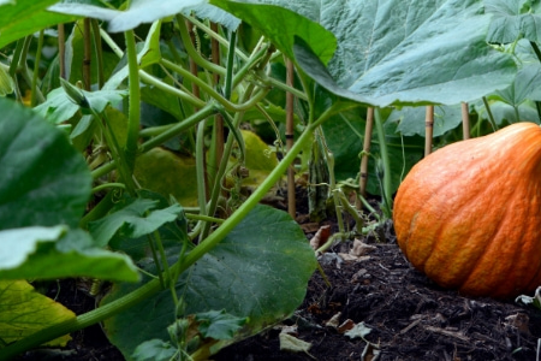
1. checking depth order, the orange pumpkin or the yellowing leaf located at (9, 312) nearer the camera?
[a] the yellowing leaf
[b] the orange pumpkin
a
2. Distance of the thick green stem located at (132, 101) from the lens?
[a] 1.37 m
[b] 1.98 m
a
